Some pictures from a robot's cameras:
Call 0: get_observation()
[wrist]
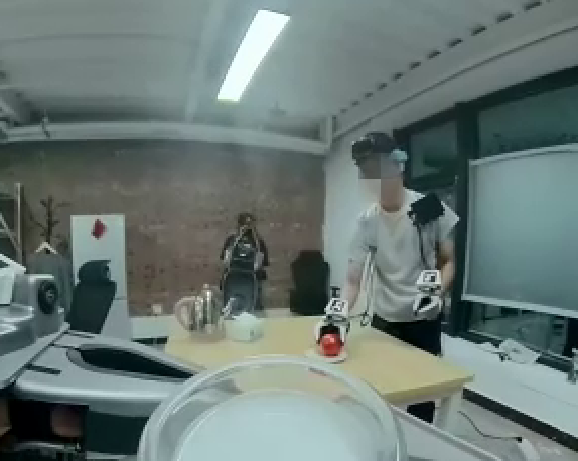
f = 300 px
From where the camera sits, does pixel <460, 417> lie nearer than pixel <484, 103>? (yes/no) yes
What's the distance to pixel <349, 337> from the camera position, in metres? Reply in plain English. About 1.29 m from the camera.
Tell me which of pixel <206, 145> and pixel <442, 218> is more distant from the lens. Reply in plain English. Pixel <206, 145> sits farther back.
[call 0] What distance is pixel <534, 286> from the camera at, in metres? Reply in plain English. Somewhere near 1.98 m.
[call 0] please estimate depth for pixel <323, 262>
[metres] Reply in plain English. About 4.11 m from the camera.
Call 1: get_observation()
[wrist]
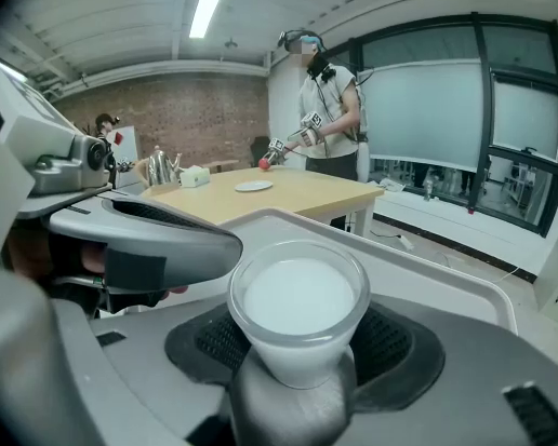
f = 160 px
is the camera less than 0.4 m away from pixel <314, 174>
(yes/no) no
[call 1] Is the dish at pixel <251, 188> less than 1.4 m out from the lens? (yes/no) yes
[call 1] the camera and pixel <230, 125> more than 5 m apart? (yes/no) no
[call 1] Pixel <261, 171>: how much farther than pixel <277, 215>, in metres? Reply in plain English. Approximately 0.76 m.
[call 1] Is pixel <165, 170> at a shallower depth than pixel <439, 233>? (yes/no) yes
